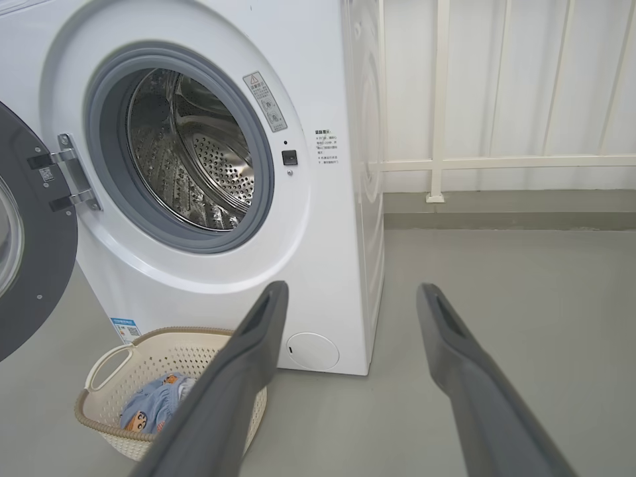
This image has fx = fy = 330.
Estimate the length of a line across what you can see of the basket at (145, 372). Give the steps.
Real size ~ 22.9 cm
Edge pixels: (101, 433), (179, 327)
Apparent size = sqrt((179 - 101)**2 + (433 - 327)**2) = 132 px
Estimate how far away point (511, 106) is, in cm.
117.2
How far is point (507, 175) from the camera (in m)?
1.359
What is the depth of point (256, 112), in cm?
47.2
